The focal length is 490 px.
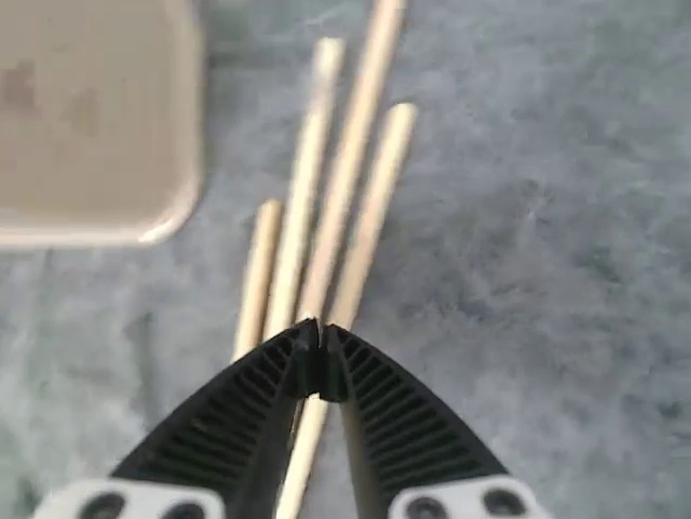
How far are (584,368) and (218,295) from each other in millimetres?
105

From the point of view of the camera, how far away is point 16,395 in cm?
15.3

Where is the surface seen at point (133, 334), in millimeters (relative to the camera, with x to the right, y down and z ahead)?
(-67, 22, 148)

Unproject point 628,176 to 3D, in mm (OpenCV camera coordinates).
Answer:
(72, -22, 130)

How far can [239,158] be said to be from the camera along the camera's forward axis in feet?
0.470

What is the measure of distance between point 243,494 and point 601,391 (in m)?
0.100

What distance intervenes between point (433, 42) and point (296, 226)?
6.4 centimetres

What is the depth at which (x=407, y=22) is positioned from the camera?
5.40 inches

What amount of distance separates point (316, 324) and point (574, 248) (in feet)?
0.241

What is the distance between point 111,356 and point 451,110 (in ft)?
0.406

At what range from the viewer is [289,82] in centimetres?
14.1

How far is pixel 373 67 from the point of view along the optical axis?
13.7 cm

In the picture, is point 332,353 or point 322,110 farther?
point 322,110

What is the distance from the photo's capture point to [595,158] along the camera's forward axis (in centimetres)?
13.1

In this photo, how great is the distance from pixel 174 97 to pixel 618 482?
0.161 meters

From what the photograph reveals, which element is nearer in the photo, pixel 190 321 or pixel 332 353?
pixel 332 353

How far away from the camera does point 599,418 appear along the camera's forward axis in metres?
0.133

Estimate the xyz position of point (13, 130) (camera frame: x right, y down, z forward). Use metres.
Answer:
(-0.077, -0.029, 0.109)

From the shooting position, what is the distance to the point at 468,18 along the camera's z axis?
13.5cm

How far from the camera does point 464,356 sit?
0.448 ft
